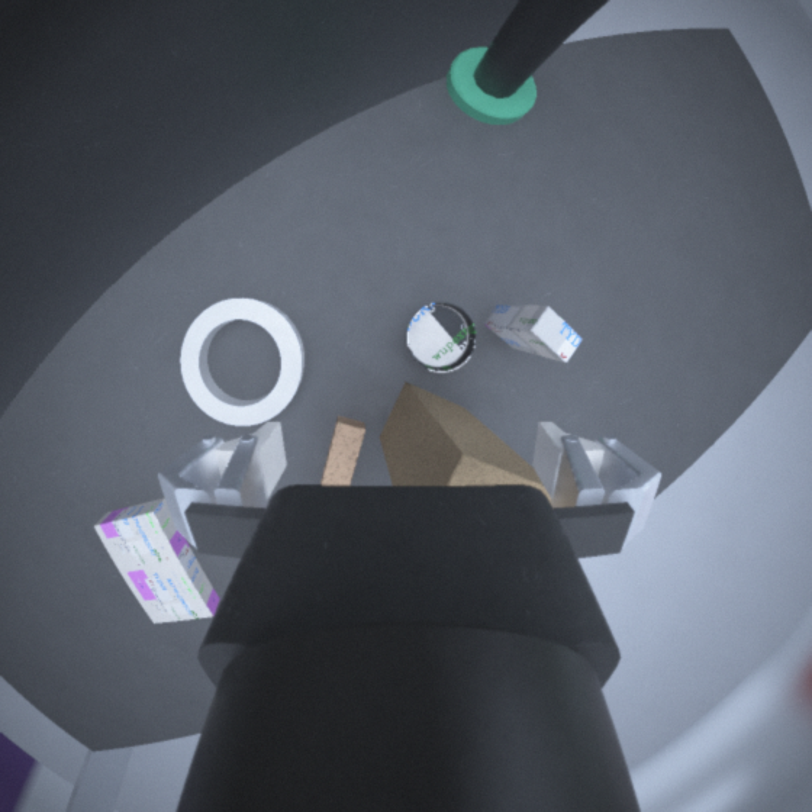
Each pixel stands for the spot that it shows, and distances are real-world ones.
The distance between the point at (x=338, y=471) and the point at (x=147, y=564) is 24 cm.
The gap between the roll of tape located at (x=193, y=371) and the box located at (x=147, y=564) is 12 cm.
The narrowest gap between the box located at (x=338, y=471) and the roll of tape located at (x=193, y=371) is 5 cm.
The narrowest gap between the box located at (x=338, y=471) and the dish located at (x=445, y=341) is 7 cm.
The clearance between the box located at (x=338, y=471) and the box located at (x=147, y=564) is 17 cm.
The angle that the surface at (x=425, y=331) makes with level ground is 0°.
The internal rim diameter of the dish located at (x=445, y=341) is 6 cm.
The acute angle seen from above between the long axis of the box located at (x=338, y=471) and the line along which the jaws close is 73°.
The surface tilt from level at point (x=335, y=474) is 0°.
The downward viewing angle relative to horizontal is 74°.
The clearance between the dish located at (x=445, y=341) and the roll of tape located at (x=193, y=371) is 9 cm.
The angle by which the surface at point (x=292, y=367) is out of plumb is 89°.
